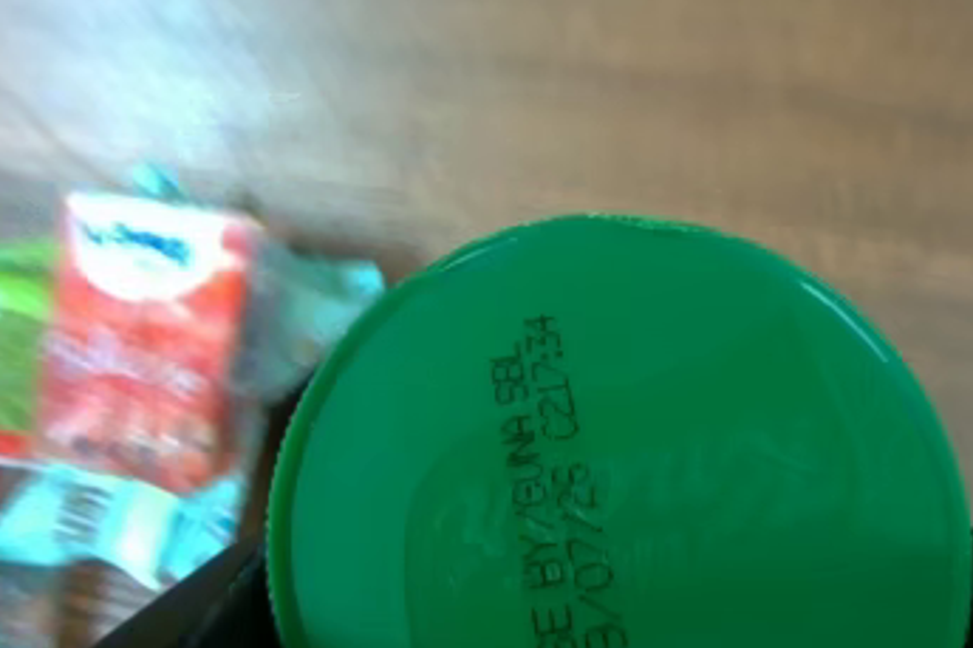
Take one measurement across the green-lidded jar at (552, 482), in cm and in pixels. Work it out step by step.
True size ≈ 6.2 cm
Endpoints: (275, 482), (960, 482)
Apparent size = 960 − 275 = 685 px
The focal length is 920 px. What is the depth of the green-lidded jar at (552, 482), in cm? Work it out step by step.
Depth = focal length × true size ÷ apparent size = 920 × 6.2 ÷ 685 = 8.3 cm
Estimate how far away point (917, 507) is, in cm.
8.2
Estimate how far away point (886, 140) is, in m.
0.294
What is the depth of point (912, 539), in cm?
8.1
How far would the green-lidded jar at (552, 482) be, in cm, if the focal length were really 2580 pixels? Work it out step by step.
Depth = focal length × true size ÷ apparent size = 2580 × 6.2 ÷ 685 = 23.4 cm
